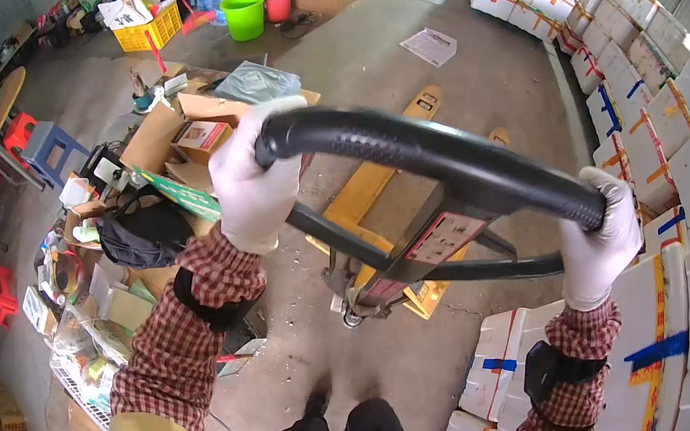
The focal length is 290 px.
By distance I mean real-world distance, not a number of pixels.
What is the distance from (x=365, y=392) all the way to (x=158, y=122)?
137.9cm

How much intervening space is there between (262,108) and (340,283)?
97.2 cm

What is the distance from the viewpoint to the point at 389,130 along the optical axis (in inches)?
6.14

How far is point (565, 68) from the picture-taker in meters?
2.21

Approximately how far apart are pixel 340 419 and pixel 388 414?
571mm

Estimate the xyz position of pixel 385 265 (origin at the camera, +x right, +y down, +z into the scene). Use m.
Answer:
(0.056, 0.069, 0.390)

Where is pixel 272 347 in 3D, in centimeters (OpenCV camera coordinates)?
(-32.2, 58.5, 116.2)

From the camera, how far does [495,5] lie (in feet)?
6.77

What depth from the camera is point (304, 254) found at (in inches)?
51.10

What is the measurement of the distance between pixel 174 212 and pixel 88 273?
0.43m

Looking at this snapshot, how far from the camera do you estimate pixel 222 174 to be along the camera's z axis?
19.7 centimetres

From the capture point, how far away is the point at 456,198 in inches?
7.52

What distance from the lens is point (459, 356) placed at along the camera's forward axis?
1.23 metres

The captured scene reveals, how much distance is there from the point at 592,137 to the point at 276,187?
9.152 ft

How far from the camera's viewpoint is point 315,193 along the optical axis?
1.46m

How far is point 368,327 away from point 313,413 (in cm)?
46.8

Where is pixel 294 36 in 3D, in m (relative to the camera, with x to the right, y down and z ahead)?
(-0.395, -1.392, 1.921)

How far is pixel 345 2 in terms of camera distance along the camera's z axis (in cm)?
213.5
